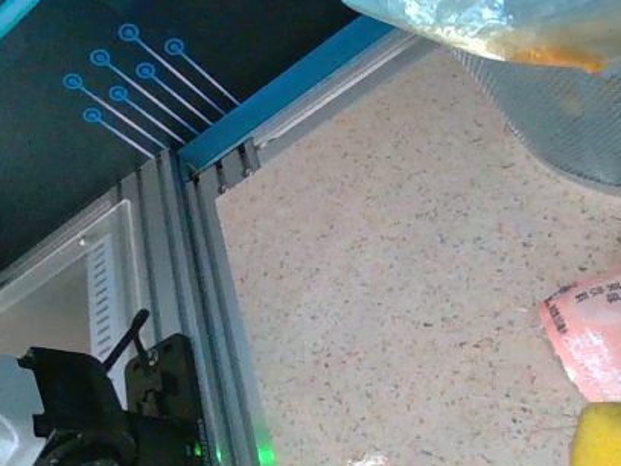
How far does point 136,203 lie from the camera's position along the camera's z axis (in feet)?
2.010

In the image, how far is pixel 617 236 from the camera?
353mm

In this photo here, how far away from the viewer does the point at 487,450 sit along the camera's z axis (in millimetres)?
344

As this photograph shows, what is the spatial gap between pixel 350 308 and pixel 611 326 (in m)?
0.186

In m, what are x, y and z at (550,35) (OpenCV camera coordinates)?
(0.062, -0.052, 0.157)

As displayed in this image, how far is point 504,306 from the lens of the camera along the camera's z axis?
371mm

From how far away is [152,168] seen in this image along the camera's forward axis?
623 millimetres

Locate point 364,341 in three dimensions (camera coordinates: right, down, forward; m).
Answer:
(0.036, 0.074, 0.412)

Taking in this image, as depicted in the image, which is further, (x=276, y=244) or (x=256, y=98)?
(x=256, y=98)

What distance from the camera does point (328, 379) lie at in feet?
1.362

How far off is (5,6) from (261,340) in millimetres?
338

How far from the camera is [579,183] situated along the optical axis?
37.6 cm

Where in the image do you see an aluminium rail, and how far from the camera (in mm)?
[224, 346], 479 mm

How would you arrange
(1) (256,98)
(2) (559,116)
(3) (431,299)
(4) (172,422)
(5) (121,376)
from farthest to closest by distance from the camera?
(1) (256,98)
(5) (121,376)
(4) (172,422)
(3) (431,299)
(2) (559,116)

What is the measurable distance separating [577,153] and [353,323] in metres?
0.180

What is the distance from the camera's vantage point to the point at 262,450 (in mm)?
424

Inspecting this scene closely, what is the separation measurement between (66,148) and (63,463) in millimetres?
355

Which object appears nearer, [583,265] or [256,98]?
[583,265]
